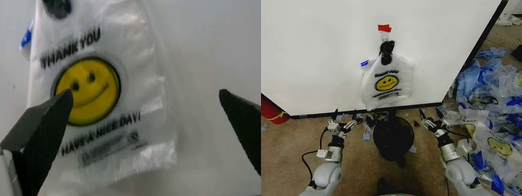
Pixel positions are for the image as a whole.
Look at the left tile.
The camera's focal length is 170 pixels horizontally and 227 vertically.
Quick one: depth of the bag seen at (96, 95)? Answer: about 38.0 centimeters
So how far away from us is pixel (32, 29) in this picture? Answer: about 40.6 centimeters
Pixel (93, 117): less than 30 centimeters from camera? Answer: nope
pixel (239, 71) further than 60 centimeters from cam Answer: nope
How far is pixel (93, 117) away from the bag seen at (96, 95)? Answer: about 3.9 centimeters
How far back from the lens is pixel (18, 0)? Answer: about 39.8 centimeters
